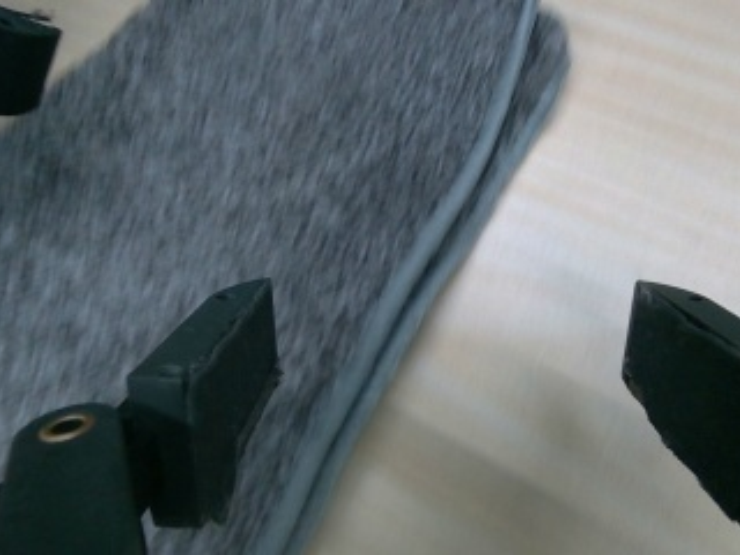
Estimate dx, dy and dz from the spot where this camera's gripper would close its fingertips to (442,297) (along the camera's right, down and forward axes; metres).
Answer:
(0.002, -0.001, 0.020)

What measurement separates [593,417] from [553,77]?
0.336ft

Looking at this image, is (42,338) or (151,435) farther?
(42,338)

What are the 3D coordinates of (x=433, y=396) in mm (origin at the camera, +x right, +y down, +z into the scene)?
(16, 29, 122)

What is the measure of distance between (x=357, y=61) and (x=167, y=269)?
0.09 m

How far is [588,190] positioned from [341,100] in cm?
8.0

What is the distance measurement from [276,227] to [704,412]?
11.1cm

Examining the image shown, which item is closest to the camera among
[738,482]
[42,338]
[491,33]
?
[738,482]

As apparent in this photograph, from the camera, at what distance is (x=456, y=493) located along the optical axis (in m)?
0.11

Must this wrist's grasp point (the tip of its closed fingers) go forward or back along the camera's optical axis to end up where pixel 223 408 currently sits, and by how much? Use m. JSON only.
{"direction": "back", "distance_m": 0.038}

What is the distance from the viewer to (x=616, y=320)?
0.12 metres

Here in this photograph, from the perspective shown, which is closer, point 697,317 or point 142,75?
point 697,317

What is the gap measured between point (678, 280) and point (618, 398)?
36mm

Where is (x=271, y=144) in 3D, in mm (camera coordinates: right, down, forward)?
(-30, -41, 156)

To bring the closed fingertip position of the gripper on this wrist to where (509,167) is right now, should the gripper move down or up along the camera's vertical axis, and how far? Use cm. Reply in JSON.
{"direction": "up", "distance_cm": 3.8}

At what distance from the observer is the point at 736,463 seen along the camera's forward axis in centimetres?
6.4

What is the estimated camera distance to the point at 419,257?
13.6 centimetres

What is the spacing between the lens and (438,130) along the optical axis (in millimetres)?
150

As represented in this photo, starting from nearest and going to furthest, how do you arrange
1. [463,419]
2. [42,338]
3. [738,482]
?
[738,482] → [463,419] → [42,338]

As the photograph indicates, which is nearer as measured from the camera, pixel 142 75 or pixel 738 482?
pixel 738 482

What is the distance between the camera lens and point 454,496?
11.4cm

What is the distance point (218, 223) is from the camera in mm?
148

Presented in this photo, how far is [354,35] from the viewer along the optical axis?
16.8cm

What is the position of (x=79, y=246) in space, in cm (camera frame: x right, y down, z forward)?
(-8.4, -0.9, 15.1)

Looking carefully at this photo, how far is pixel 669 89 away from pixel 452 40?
69 mm

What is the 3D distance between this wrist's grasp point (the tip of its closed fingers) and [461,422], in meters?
0.03

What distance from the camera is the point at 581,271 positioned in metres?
0.13
